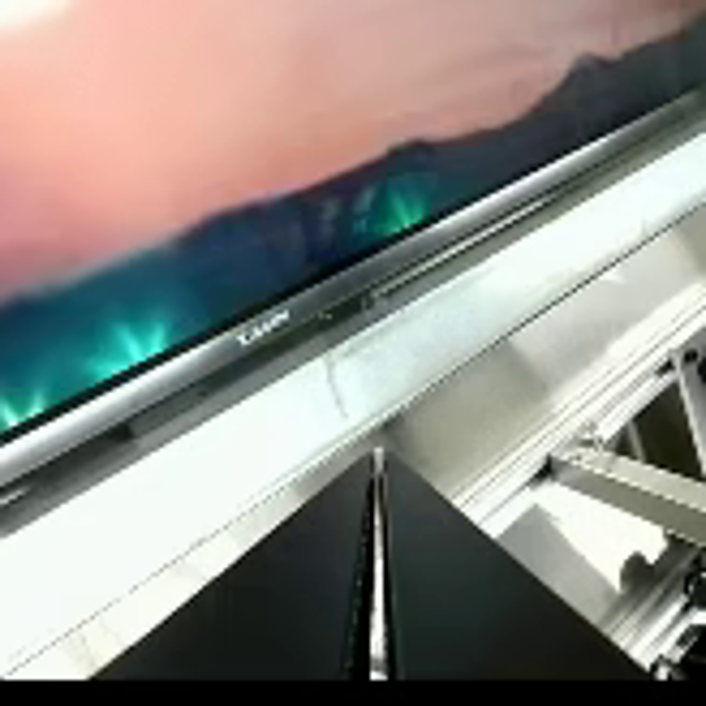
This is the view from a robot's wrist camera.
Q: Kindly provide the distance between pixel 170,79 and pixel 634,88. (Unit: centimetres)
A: 31.8 cm.
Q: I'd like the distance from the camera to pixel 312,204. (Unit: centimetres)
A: 44.7 cm.
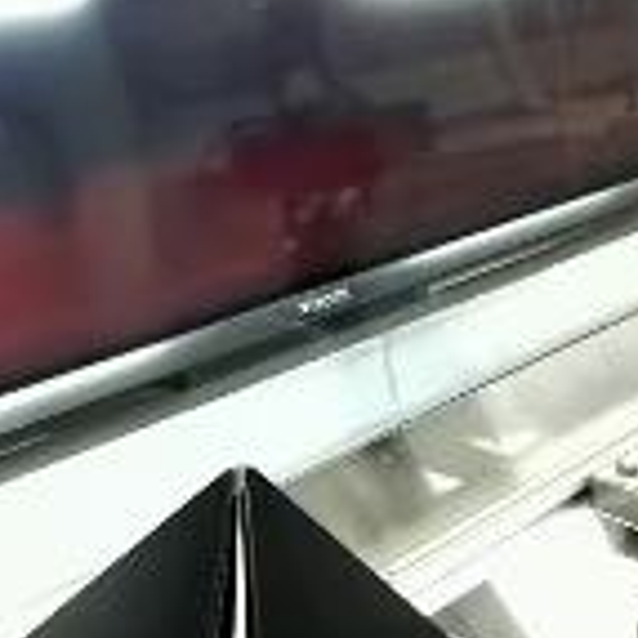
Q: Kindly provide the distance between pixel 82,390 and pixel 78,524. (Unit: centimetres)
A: 4.8 cm.
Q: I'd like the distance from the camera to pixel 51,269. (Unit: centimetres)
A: 36.5 cm.
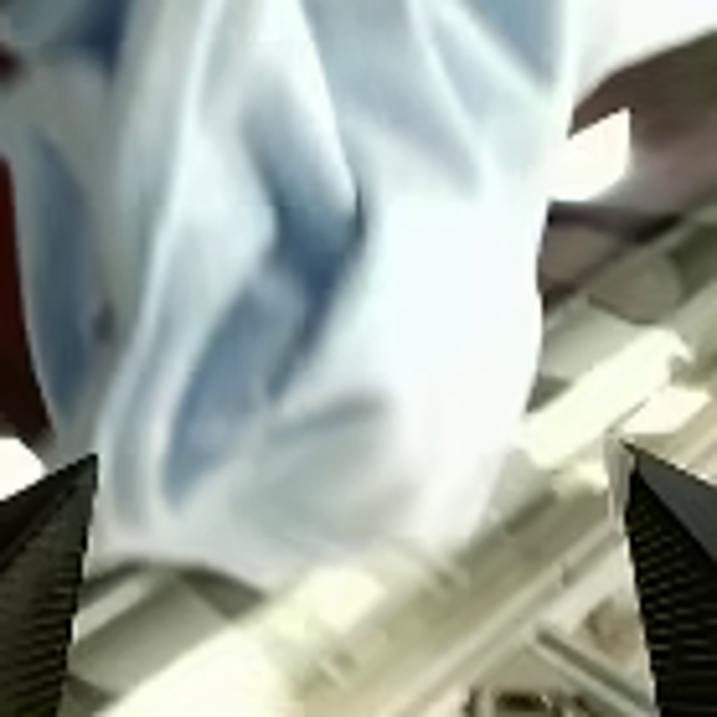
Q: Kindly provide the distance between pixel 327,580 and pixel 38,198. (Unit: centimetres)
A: 18.6 cm.
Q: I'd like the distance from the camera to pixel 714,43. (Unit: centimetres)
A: 46.9 cm.
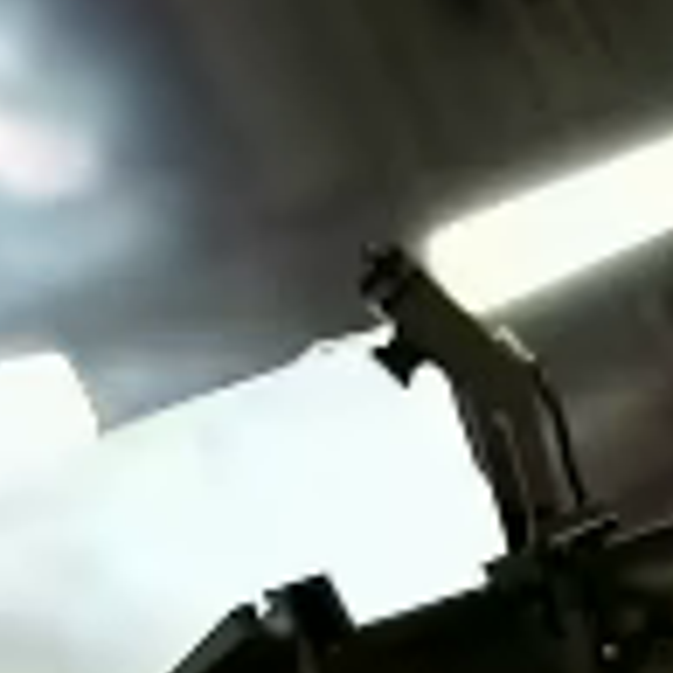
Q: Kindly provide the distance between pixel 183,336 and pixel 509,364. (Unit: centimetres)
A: 20.3 cm.
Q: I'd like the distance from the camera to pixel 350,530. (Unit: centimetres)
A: 67.2 cm.
